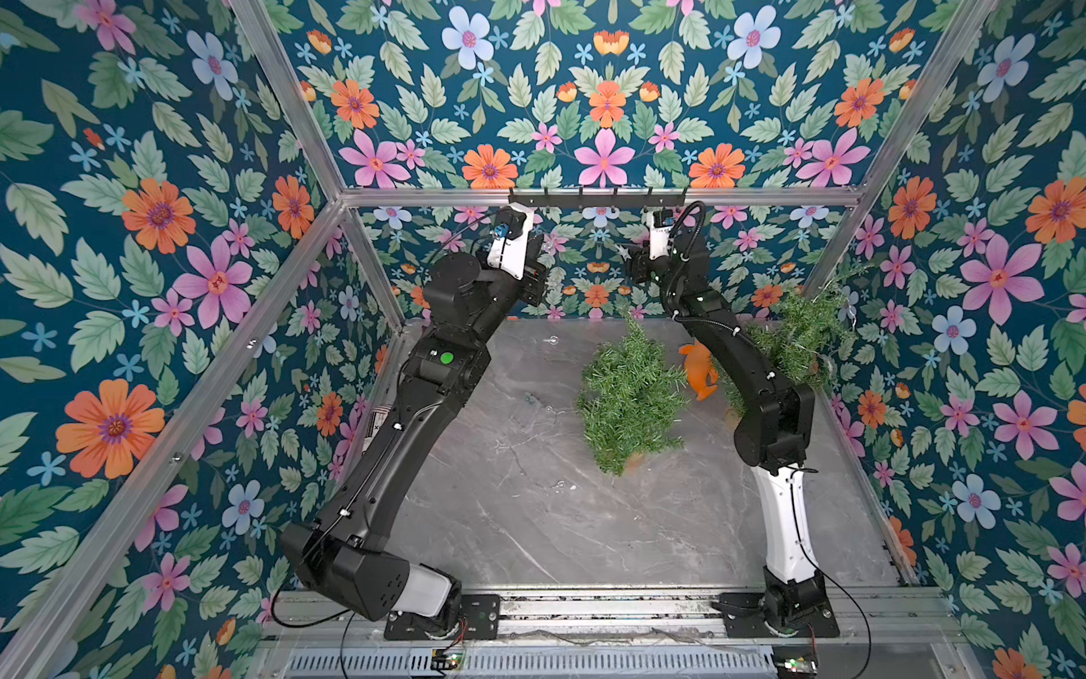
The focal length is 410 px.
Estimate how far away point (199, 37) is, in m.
0.62
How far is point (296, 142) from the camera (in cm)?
83.3
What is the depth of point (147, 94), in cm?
55.0
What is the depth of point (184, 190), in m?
0.60
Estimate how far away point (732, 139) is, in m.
0.87
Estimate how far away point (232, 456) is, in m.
0.69
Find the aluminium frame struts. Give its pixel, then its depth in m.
(349, 201), 0.946 m
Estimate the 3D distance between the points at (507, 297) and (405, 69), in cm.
54.4
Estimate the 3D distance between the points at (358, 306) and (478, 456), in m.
0.51
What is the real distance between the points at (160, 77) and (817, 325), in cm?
104.3
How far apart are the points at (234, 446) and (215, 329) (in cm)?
19.9
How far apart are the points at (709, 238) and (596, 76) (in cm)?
47.0
